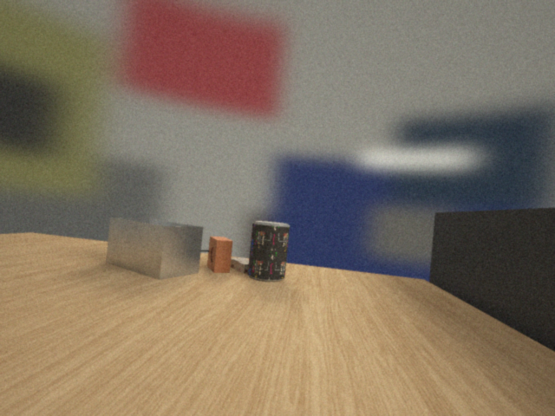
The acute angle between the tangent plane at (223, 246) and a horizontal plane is 90°.
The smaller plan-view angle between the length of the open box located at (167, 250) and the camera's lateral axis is 31°.
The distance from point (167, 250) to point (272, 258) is 18.4 centimetres.
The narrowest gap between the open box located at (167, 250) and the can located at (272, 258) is 9.4 centimetres.
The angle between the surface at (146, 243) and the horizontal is 90°.
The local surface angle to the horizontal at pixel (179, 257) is 90°.
